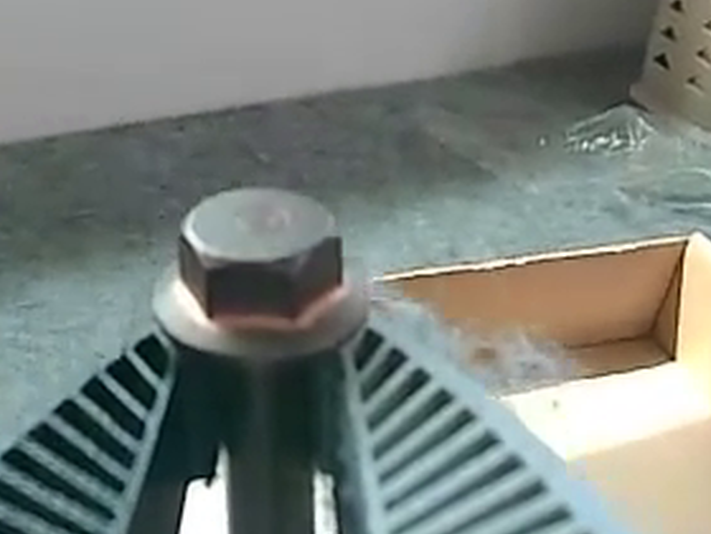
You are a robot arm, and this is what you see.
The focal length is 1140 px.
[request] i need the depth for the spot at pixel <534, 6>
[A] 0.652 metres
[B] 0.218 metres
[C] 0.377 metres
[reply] [A] 0.652 metres
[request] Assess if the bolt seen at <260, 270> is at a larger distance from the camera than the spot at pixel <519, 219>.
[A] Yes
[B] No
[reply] [B] No
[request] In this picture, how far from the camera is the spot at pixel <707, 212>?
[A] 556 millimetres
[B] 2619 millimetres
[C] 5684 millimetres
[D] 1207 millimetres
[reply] [A] 556 millimetres
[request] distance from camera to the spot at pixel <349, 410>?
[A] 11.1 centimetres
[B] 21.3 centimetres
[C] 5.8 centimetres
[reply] [A] 11.1 centimetres
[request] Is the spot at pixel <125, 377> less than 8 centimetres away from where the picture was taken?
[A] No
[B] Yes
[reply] [A] No
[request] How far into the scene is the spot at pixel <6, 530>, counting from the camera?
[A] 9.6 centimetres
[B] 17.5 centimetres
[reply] [A] 9.6 centimetres
